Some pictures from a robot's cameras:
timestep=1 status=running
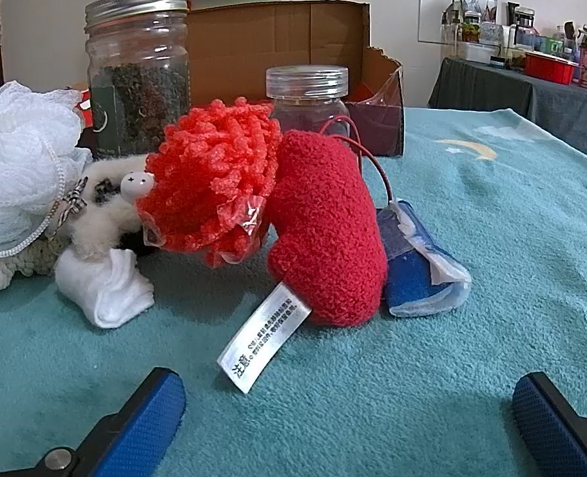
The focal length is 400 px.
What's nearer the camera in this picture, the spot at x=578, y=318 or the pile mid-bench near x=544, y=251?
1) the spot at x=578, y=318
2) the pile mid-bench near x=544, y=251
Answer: 1)
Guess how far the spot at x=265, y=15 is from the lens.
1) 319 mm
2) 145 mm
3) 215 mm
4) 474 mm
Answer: 4)
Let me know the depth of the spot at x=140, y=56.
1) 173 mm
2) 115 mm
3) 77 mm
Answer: 1)
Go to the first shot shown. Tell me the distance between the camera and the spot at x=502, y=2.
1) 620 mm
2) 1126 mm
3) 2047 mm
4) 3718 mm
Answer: 2)
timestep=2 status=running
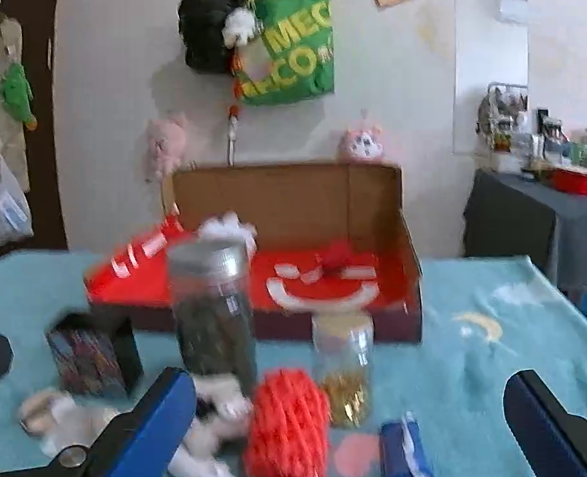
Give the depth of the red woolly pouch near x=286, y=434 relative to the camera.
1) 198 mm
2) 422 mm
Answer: 1)
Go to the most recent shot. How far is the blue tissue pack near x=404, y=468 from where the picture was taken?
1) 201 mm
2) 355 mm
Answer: 1)
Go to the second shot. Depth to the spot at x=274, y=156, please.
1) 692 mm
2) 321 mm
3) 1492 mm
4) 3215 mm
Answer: 3)
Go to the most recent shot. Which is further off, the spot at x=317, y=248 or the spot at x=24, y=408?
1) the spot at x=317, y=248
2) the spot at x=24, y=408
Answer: 1)
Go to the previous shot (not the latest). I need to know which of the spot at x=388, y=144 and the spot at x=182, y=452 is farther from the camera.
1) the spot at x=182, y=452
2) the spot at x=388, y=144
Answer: 2)
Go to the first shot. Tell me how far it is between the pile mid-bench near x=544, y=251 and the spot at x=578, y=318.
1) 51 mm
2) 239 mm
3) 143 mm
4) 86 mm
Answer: 1)
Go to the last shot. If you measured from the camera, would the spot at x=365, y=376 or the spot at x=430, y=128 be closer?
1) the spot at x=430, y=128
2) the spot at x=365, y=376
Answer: 2)
